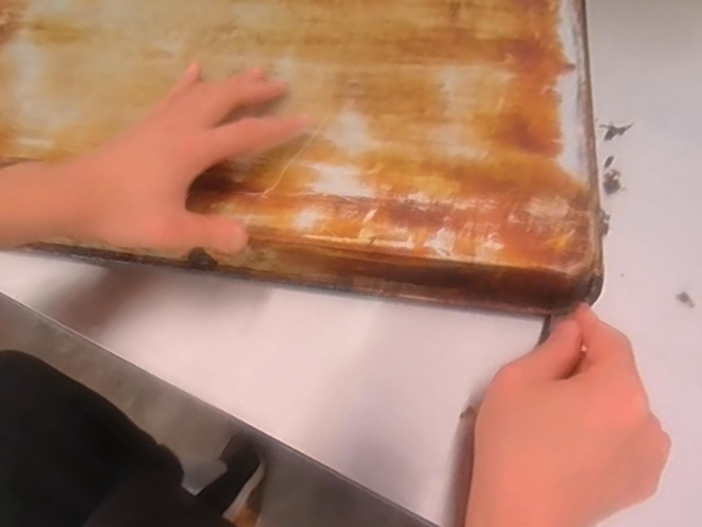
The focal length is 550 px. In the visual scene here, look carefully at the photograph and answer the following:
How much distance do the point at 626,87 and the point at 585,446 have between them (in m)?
0.324

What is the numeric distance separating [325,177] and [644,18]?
1.129 feet

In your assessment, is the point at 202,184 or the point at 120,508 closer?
the point at 202,184

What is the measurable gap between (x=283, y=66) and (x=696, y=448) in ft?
1.299

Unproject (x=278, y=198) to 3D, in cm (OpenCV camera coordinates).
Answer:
(-5.5, -4.9, 40.2)

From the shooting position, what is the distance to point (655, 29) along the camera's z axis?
521 millimetres

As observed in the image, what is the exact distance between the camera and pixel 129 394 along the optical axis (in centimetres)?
120.2

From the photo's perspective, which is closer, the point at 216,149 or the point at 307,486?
the point at 216,149

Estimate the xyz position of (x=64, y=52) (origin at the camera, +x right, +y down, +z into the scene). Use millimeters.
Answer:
(-263, -194, 467)

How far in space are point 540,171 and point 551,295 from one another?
8.8 cm

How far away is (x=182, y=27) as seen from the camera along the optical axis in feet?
1.536

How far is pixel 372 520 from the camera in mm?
1083

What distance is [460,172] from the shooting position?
0.410 m

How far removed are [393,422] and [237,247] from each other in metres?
0.614

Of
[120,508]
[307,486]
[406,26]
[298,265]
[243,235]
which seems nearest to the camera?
[243,235]

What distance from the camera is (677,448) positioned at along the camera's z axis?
388 mm

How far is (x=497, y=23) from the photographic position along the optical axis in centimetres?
46.1

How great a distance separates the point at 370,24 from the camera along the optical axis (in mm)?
464

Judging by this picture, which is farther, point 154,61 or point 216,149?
point 154,61

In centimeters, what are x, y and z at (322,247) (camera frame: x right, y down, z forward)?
(-2.2, -1.2, 39.5)

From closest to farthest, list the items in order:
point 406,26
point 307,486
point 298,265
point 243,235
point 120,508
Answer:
point 243,235
point 298,265
point 406,26
point 120,508
point 307,486

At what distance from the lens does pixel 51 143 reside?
1.407 ft

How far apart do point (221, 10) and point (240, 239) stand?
9.44 inches
